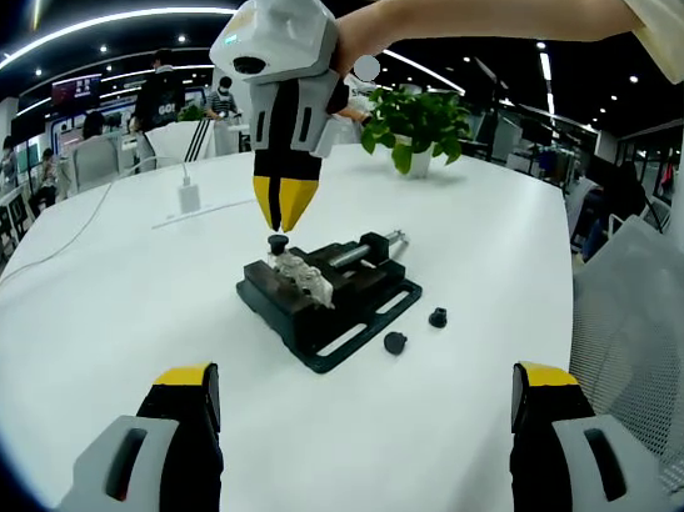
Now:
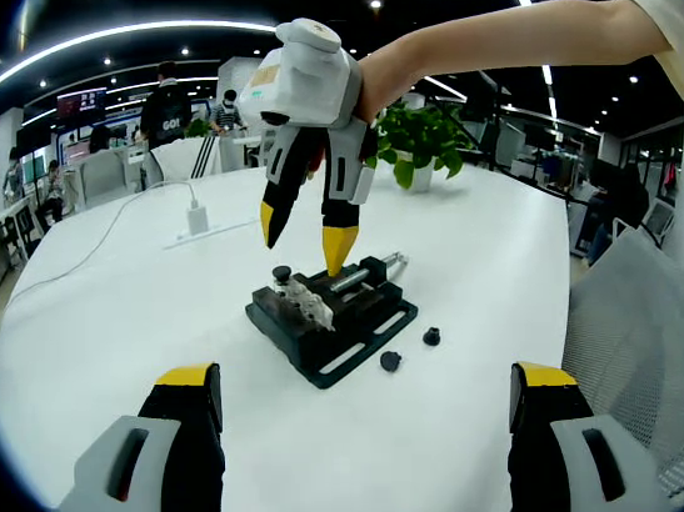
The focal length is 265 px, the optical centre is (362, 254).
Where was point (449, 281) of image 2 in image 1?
[452, 263]
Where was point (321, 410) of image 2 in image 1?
[320, 392]
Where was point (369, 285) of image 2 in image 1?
[370, 263]
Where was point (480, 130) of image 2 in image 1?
[478, 123]
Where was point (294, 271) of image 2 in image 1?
[291, 244]
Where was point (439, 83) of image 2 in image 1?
[436, 74]
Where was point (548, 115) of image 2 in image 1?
[545, 111]
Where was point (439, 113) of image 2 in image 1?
[438, 98]
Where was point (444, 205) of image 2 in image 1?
[443, 190]
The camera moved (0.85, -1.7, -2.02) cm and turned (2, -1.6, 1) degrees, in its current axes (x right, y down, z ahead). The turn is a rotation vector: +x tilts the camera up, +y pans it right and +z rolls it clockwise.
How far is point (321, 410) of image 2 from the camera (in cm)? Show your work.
Match in image 1: (320, 392)
Lens distortion: too large to triangulate
Estimated depth ≈ 18.1 cm
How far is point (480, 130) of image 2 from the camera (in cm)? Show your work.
Match in image 1: (478, 123)
Lens distortion: too large to triangulate
Estimated depth ≈ 183.0 cm
